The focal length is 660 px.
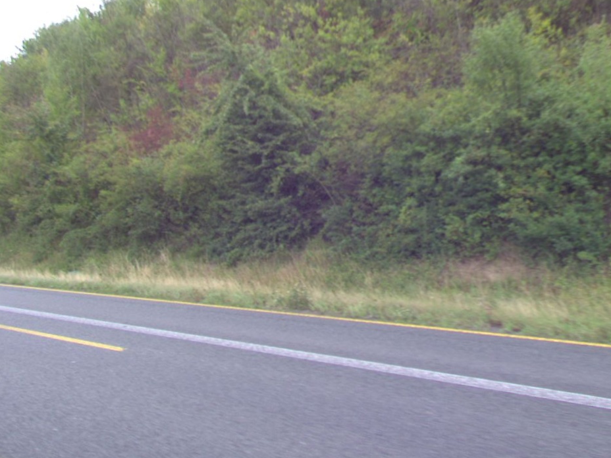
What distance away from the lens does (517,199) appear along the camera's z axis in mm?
12554

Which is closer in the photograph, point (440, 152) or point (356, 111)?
point (440, 152)

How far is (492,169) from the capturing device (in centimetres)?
1356

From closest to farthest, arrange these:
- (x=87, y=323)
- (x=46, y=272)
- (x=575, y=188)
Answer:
(x=87, y=323) < (x=575, y=188) < (x=46, y=272)

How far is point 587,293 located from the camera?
1093cm

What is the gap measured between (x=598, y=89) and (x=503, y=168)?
2.49 meters

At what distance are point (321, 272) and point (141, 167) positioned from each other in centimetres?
846

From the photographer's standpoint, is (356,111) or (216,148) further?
(216,148)

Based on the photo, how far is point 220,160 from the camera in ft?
59.6

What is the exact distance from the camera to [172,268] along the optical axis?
2004cm

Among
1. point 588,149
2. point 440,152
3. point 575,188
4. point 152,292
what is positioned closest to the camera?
point 588,149

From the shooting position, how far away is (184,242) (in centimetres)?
2047

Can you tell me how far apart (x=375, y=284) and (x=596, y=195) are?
481 cm

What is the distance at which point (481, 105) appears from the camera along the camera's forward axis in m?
13.4

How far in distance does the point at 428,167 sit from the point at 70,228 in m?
15.4

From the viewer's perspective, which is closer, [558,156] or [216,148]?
[558,156]

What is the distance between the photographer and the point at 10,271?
824cm

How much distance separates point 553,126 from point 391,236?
4.39 m

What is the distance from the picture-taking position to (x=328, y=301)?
12.2 meters

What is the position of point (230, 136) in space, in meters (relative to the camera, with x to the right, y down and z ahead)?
(-1.95, -2.38, 17.44)

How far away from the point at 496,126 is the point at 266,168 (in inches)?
266

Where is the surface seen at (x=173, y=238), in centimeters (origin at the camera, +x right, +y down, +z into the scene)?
(-412, 29, 2090)

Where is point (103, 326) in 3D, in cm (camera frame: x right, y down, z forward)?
(-328, 153, 1086)
